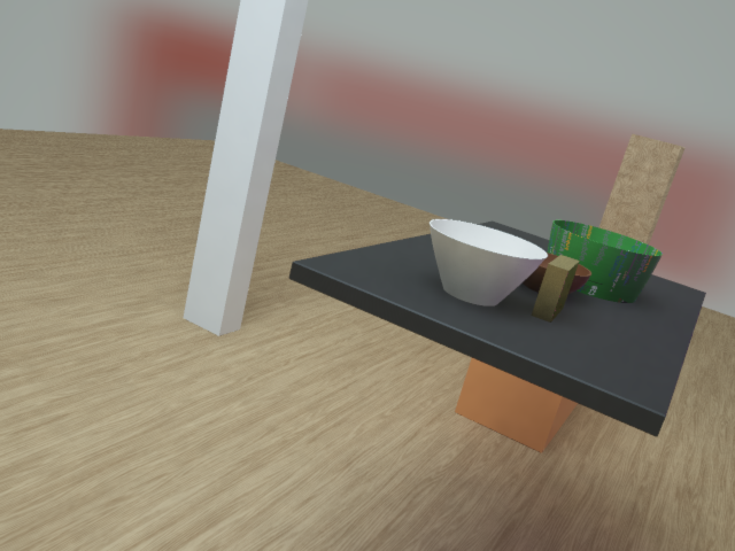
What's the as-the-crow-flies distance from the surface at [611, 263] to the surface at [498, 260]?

374 millimeters

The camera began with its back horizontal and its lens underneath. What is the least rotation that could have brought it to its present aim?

74 deg

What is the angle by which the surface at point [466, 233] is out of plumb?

23 deg

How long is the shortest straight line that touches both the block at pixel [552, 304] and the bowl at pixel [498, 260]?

9 millimeters

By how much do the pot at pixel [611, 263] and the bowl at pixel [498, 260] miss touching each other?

198 millimeters

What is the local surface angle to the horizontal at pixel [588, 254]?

83 deg

